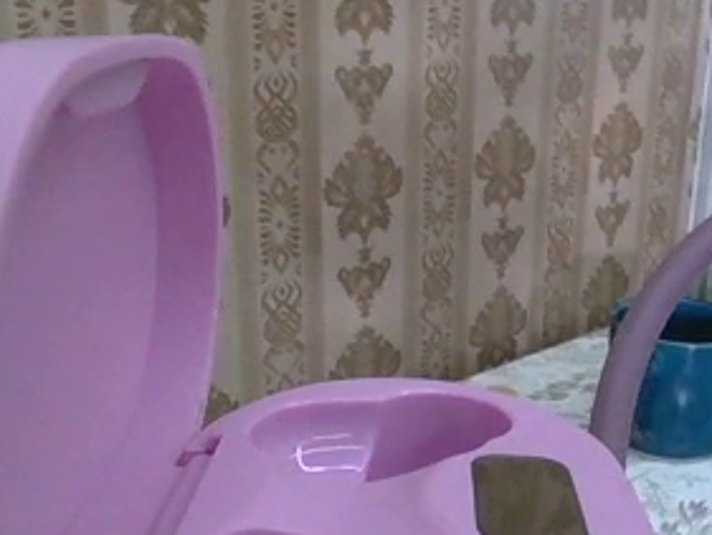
Euclidean distance the point at column 421, row 495 to the point at column 26, row 394 (meters)	0.031
farther from camera (the point at column 295, row 59 vs the point at column 482, row 483)	point at column 295, row 59
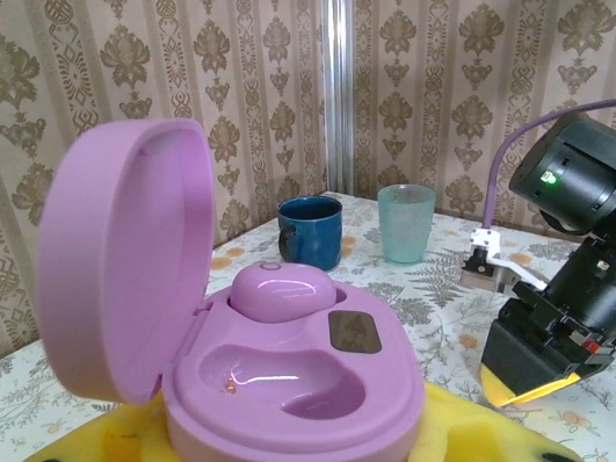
Euclidean distance the pale teal tumbler at column 408, row 223 to the dark blue mug at column 309, row 230 (meters)	0.133
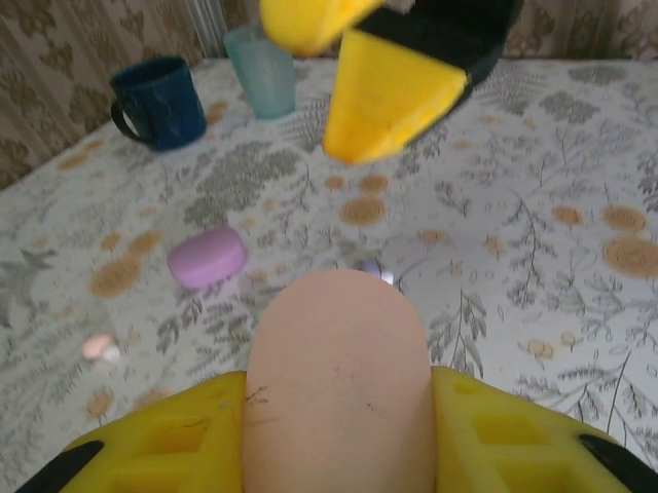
Euclidean distance the peach-pink charging case at column 334, row 375 to the point at column 29, row 111 (meters)	0.618
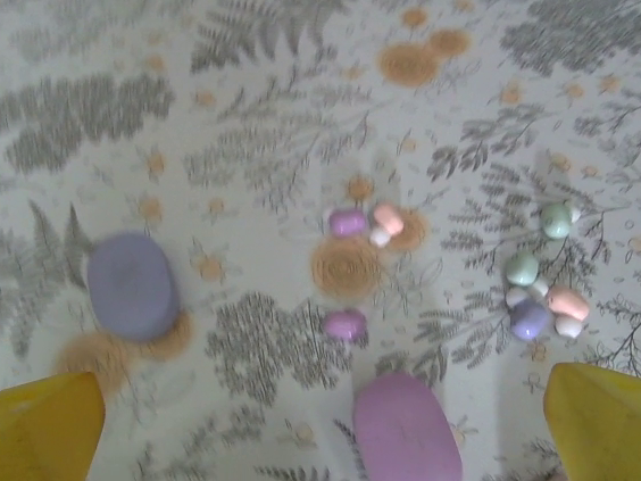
Euclidean distance the lilac case at column 407, row 439 to the grey-violet case at column 132, row 285 (meters)	0.151
